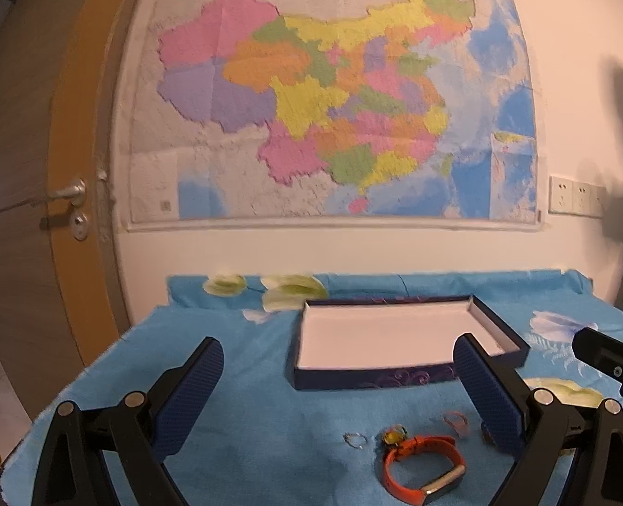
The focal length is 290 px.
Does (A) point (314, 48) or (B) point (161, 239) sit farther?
(B) point (161, 239)

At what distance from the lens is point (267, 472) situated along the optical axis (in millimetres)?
182

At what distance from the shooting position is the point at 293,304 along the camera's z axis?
0.53 m

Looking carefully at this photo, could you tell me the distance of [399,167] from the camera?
0.49 meters

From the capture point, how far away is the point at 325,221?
0.53 metres

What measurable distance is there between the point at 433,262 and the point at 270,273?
320mm

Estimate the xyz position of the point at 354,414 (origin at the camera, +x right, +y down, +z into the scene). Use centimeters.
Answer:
(4.0, 16.2, 25.1)

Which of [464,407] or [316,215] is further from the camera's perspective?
[316,215]

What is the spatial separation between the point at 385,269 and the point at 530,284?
1.142ft

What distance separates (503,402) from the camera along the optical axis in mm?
60

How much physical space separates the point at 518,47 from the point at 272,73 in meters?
0.56

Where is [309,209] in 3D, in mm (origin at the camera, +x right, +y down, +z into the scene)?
(-4, -80, 522)

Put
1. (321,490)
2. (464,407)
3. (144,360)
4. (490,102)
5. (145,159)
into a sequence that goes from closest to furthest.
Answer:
(321,490) → (464,407) → (144,360) → (490,102) → (145,159)

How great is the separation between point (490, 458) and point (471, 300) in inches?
12.69

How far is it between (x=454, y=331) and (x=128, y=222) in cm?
67.8

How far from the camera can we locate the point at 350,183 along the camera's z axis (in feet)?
1.66

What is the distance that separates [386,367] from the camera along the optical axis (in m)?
0.28

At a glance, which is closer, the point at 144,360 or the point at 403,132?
the point at 144,360

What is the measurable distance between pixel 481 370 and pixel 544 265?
0.66 metres

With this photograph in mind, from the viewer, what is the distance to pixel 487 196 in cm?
49.3

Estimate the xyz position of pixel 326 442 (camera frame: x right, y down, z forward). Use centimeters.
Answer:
(1.0, 17.0, 21.7)

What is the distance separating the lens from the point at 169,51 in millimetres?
459

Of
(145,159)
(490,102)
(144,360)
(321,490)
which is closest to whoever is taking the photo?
(321,490)
